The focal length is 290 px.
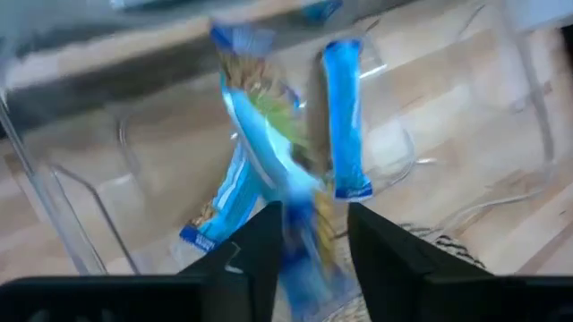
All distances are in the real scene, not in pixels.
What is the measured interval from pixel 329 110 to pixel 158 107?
0.400 feet

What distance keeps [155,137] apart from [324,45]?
14.9 centimetres

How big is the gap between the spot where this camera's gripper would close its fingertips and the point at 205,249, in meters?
0.115

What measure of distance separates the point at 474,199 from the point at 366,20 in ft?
0.699

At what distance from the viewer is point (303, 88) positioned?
23.1 centimetres

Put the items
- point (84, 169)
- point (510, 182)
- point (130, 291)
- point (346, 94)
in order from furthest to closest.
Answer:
point (510, 182)
point (346, 94)
point (84, 169)
point (130, 291)

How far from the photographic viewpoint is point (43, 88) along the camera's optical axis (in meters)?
0.175

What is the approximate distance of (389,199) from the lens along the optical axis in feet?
0.868

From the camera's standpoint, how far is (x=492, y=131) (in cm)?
31.0

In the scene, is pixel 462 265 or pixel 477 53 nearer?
pixel 462 265

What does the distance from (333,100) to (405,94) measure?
0.091 metres

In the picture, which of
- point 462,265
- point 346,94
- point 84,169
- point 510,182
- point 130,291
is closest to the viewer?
point 130,291

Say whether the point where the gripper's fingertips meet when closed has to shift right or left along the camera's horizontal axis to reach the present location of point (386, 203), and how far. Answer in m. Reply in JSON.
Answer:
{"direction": "right", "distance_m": 0.078}

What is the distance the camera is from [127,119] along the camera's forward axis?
19.2 centimetres

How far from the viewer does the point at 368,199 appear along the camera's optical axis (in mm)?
257

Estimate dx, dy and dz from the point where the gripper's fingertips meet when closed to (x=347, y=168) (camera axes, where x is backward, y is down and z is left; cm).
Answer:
(-11.1, -1.5, -3.4)

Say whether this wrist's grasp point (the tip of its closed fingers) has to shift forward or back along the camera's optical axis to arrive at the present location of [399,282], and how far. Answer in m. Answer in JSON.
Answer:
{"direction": "back", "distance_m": 0.044}

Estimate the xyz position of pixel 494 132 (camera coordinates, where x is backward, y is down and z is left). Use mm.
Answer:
(-311, -33, -223)

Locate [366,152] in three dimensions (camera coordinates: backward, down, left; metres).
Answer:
(-0.256, -0.010, -0.068)

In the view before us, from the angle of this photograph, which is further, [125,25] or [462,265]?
[125,25]

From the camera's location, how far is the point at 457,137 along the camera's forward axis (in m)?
0.293

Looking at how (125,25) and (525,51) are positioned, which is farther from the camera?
(525,51)

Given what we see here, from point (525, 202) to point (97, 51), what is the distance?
0.435 m

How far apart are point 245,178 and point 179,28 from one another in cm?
11.3

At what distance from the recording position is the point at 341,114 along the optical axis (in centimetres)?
21.8

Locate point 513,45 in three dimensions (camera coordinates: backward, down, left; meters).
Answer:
(-0.319, -0.132, -0.250)

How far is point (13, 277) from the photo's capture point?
173 millimetres
